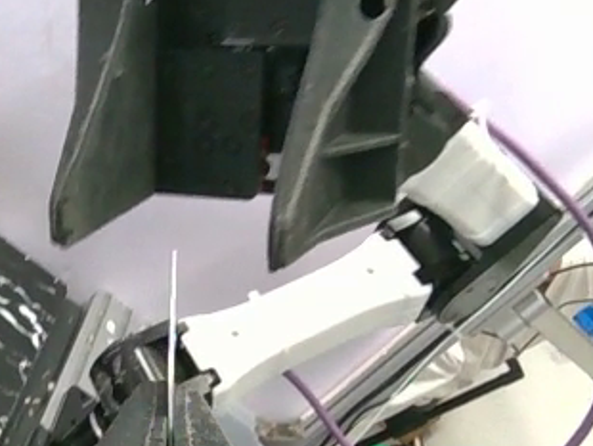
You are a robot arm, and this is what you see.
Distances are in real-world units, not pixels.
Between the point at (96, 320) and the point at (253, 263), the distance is 0.180 m.
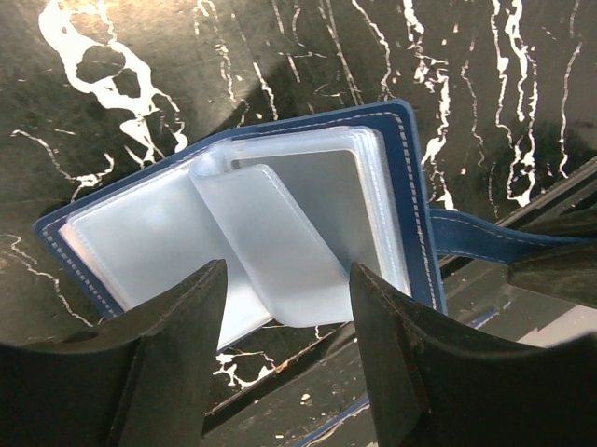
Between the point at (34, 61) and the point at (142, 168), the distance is 0.049 m.
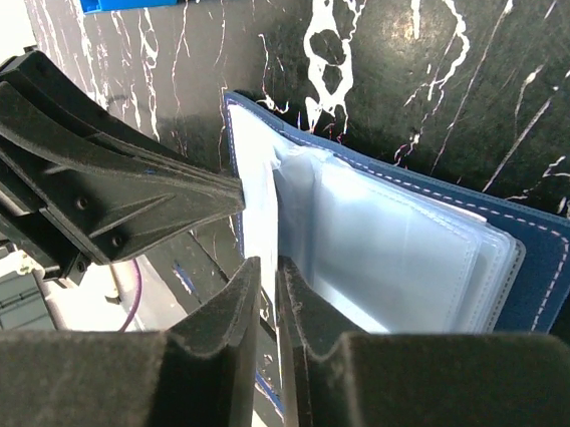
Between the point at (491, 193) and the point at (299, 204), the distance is 0.070 m.
